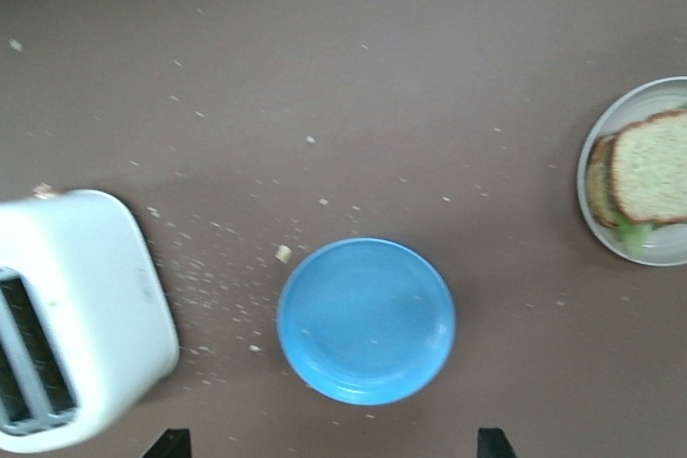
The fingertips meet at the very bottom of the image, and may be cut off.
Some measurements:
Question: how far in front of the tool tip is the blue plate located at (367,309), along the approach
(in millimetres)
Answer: The blue plate located at (367,309): 396 millimetres.

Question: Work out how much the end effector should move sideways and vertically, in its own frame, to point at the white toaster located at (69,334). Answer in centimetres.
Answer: Move the gripper 24.2 centimetres left and 2.6 centimetres down.

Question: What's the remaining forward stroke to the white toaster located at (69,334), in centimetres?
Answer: Still 24.1 centimetres.

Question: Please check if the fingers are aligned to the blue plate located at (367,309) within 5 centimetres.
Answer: Yep

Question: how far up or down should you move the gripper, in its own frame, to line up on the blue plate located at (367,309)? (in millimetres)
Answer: The up/down move of the end effector in its own frame that lines it up with the blue plate located at (367,309) is 35 millimetres down.

